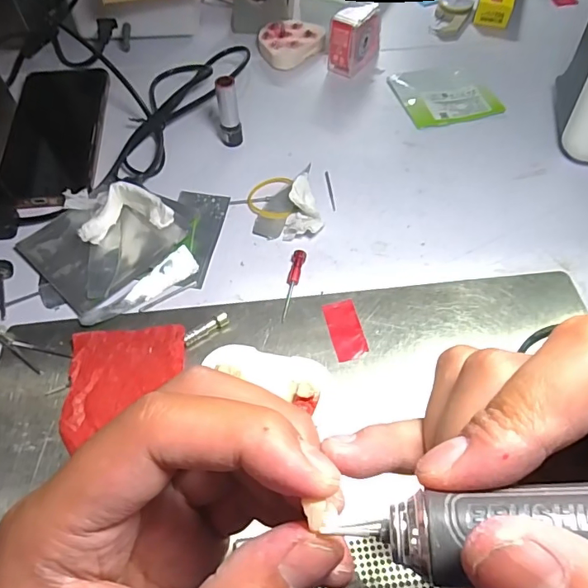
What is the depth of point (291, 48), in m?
0.486
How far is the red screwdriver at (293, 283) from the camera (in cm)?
33.5
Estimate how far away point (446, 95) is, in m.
0.456
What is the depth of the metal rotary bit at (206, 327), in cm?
31.5
